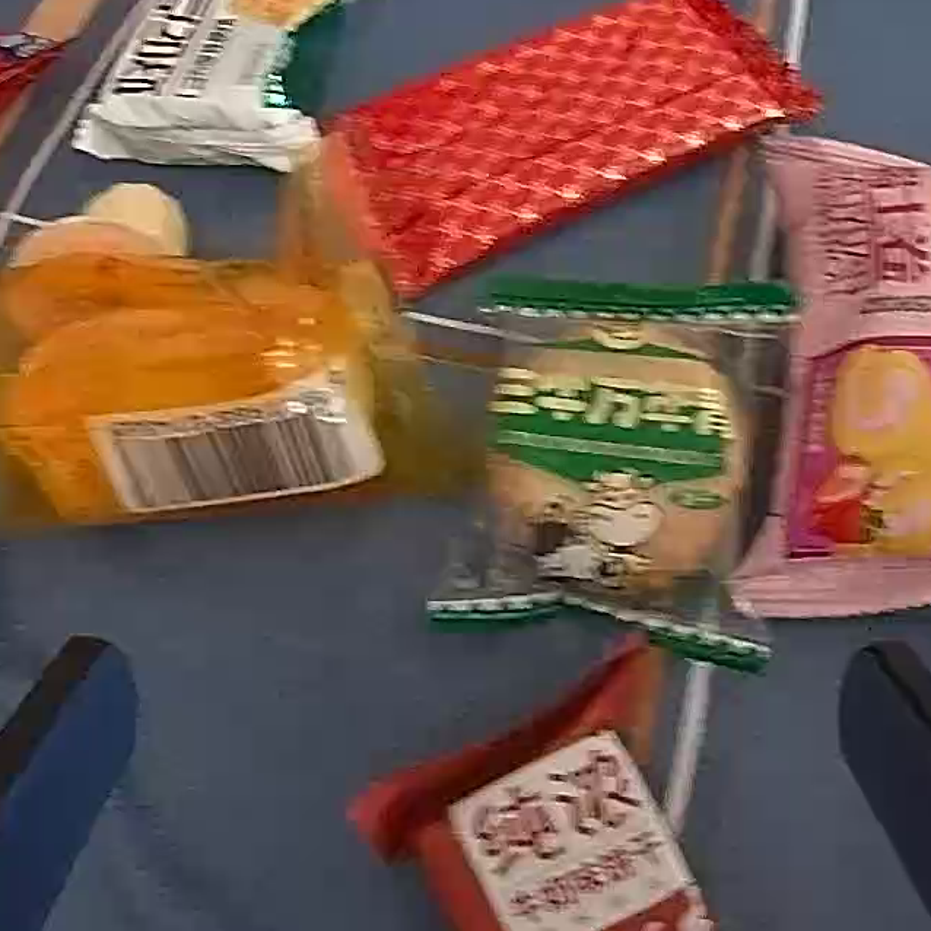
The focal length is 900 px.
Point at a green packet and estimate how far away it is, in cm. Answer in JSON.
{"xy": [619, 413], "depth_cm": 16.9}
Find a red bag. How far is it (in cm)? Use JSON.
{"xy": [473, 156], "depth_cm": 21.2}
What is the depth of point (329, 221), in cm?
17.0
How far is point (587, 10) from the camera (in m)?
0.24
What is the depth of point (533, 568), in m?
0.17
